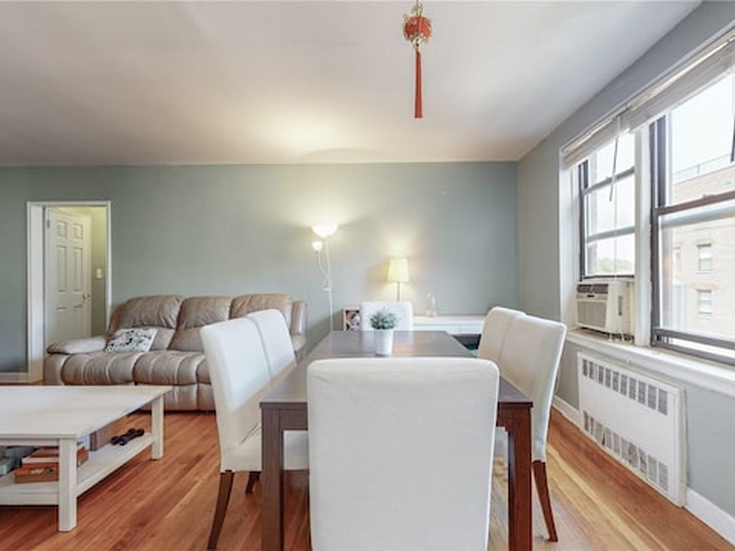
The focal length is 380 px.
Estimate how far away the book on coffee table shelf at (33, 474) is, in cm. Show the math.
Edges: (13, 475), (58, 472)
Physical span: about 21.8 cm
Span in pixels = sqrt((58 - 13)^2 + (475 - 472)^2) = 45 px
Distance from the camera = focal length * physical span / span in pixels = 380 * 21.8 / 45 = 184.1 cm
